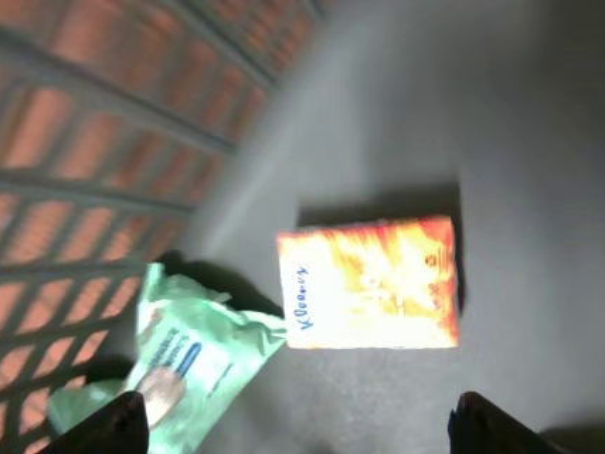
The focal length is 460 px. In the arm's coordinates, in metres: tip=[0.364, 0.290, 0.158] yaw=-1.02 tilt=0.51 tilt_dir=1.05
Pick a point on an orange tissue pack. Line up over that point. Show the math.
Orange tissue pack: pixel (370, 281)
Where the gripper would land: (354, 334)
Gap right in the image ≈ 0.006 m
Gap up in the image ≈ 0.022 m
Image right, in the arm's axes = (cos(yaw), sin(yaw)) = (cos(-1.02), sin(-1.02)) = (0.523, -0.852)
Image up, in the arm's axes = (-sin(yaw), cos(yaw)) = (0.852, 0.523)
Move = gap right × image right + gap up × image up = 0.006 × (0.523, -0.852) + 0.022 × (0.852, 0.523) = (0.022, 0.006) m
New position = tip + move = (0.364, 0.290) + (0.022, 0.006) = (0.386, 0.296) m
Length of the move = √(0.022² + 0.006²) = 0.023 m
Lined up to begin with (within 0.02 m)? 0.023 ≥ 0.02, so no
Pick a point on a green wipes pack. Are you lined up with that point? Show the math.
Green wipes pack: pixel (179, 361)
Where the gripper would land: (354, 334)
Gap right in the image ≈ -0.080 m
Gap up in the image ≈ -0.018 m
Image right, in the arm's axes = (cos(yaw), sin(yaw)) = (cos(-1.02), sin(-1.02)) = (0.523, -0.852)
Image up, in the arm's axes = (-sin(yaw), cos(yaw)) = (0.852, 0.523)
Move = gap right × image right + gap up × image up = -0.080 × (0.523, -0.852) + (-0.018) × (0.852, 0.523) = (-0.057, 0.059) m
New position = tip + move = (0.364, 0.290) + (-0.057, 0.059) = (0.307, 0.349) m
Length of the move = √((-0.057)² + 0.059²) = 0.082 m
Lined up (within 0.02 m)? 0.082 ≥ 0.02, so no
